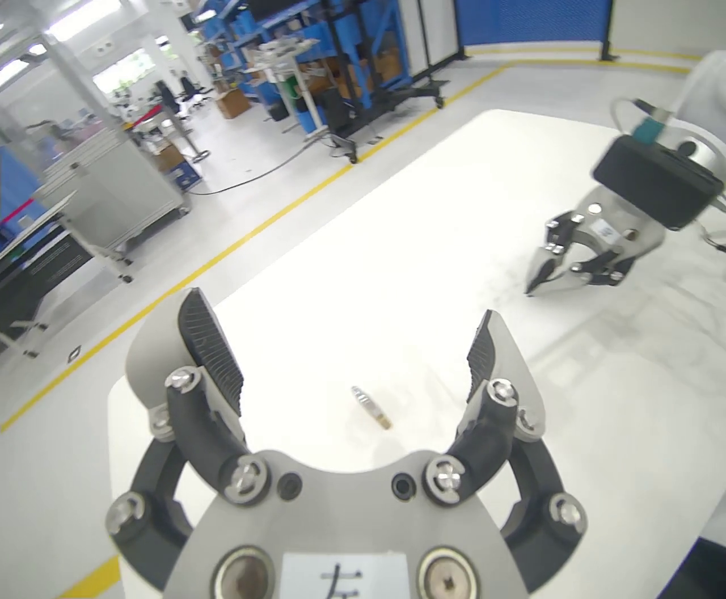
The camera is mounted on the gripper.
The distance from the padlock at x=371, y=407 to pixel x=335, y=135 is 2.55 meters.
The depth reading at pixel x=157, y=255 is 2.50 meters.
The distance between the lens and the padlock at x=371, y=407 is 0.27 meters.
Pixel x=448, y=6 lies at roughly 2.58 meters from the camera.
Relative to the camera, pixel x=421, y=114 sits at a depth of 2.39 meters.
